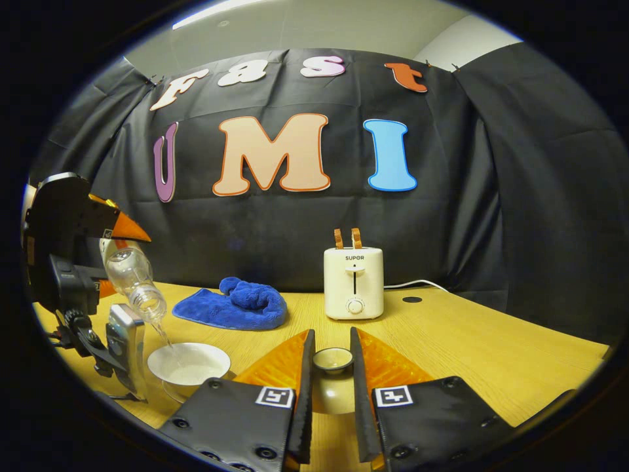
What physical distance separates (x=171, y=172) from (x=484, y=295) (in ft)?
4.002

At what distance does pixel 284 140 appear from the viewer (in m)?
0.680

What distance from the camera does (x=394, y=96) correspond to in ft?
2.181

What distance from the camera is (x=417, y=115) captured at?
0.654 meters

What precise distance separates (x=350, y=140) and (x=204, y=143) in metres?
0.556

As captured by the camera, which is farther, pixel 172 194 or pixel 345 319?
pixel 172 194

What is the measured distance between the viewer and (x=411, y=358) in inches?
9.69

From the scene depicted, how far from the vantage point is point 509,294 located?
0.434 metres

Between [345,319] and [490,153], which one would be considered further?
[490,153]

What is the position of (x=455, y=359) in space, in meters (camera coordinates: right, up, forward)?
(0.204, -0.210, 0.209)

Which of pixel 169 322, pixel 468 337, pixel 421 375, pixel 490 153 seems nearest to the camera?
pixel 421 375

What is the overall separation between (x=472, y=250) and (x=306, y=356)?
701mm

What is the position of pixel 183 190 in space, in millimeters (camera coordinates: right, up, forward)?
(-498, 195, 670)

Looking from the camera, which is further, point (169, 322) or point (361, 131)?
point (361, 131)

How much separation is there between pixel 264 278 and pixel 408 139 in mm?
788

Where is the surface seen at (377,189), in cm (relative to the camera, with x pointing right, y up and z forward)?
(21.0, 18.0, 67.7)

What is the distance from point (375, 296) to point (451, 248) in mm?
395

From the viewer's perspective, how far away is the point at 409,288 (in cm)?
69.0

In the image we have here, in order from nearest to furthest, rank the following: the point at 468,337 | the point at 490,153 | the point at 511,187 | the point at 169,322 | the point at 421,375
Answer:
the point at 421,375, the point at 468,337, the point at 169,322, the point at 511,187, the point at 490,153

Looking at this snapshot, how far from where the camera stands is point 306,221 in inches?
27.68

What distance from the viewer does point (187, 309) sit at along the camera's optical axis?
45.2cm

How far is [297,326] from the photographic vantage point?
436 mm

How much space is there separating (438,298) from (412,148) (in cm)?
59.8
